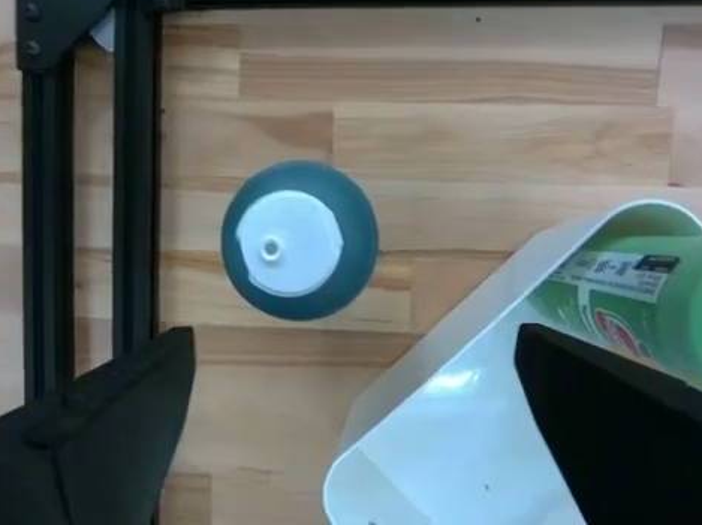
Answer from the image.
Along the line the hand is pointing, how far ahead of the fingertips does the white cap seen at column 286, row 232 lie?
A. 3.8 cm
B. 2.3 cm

B

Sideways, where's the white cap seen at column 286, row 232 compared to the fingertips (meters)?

left: 0.017 m

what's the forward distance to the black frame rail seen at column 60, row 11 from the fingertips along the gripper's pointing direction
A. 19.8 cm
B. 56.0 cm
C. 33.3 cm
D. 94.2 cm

A

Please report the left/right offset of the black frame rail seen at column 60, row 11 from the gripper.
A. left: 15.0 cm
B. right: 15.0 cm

A

